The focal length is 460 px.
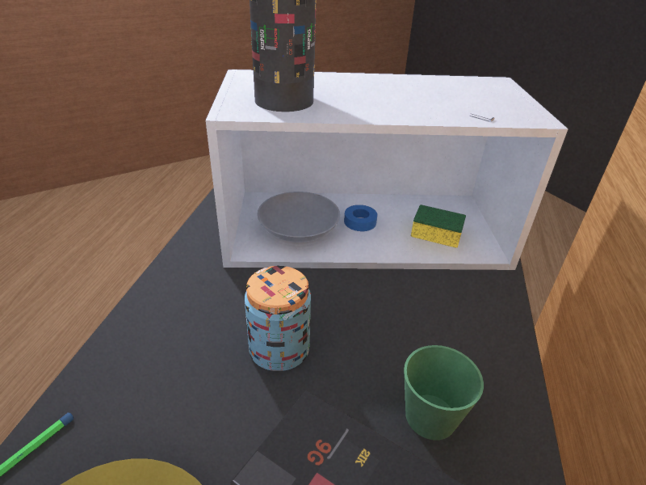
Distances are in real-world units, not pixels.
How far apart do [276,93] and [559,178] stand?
8.050 feet

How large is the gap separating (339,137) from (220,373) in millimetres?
494

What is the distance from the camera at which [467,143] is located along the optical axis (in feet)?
2.945

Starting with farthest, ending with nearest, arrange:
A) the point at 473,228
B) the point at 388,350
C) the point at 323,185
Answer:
the point at 323,185 → the point at 473,228 → the point at 388,350

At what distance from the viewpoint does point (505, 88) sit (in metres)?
0.777

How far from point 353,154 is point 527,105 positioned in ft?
1.060

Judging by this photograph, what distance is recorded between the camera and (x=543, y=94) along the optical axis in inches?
101.13

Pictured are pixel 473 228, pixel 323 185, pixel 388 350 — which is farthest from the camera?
pixel 323 185

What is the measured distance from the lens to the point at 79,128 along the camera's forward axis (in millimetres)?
2459

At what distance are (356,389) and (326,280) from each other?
0.210 metres

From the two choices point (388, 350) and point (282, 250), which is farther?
point (282, 250)

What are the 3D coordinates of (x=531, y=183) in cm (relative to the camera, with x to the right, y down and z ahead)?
(32.5, -9.1, 71.7)

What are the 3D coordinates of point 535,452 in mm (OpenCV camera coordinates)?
(246, 242, 532)

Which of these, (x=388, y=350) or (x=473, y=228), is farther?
(x=473, y=228)

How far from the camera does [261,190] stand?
0.946 metres

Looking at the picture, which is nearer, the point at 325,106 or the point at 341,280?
the point at 325,106

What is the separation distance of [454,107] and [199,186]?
213.9 centimetres

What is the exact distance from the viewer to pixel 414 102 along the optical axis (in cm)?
70.7

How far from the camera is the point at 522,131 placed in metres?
0.643

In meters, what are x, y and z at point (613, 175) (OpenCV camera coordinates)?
(0.552, -0.127, 0.875)

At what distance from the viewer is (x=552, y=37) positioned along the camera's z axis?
2.433 metres

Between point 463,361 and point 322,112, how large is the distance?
15.09 inches

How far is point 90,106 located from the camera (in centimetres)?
242.8
